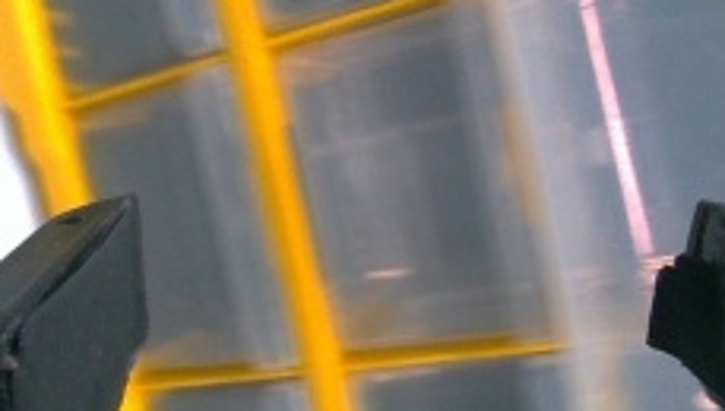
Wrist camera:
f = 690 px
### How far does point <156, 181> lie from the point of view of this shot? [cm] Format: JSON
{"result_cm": 27.3}

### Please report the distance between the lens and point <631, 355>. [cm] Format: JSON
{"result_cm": 22.4}

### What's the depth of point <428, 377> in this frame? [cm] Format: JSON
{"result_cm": 24.7}

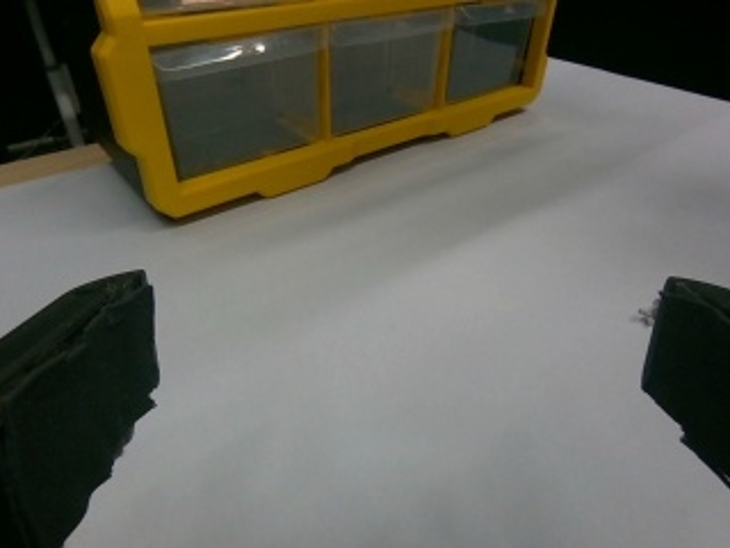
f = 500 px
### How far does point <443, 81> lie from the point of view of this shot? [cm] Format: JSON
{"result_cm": 42.2}

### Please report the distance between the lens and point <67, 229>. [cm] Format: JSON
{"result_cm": 31.7}

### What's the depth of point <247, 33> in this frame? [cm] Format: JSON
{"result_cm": 28.9}

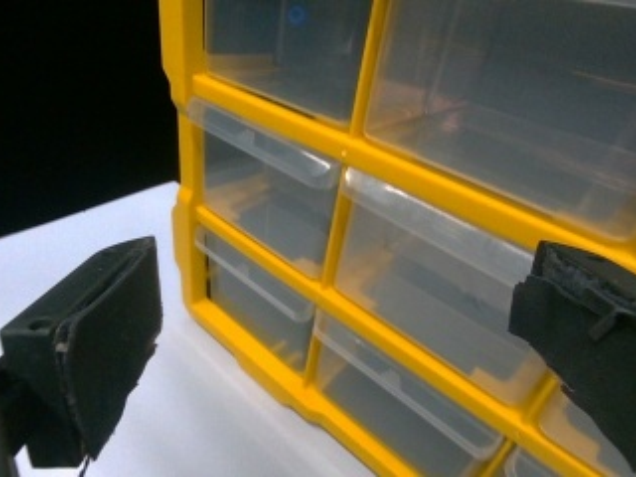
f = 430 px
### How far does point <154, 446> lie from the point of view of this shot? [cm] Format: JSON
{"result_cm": 28.7}

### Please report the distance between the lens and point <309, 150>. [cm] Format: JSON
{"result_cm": 22.4}

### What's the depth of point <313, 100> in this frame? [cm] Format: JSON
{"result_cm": 21.7}

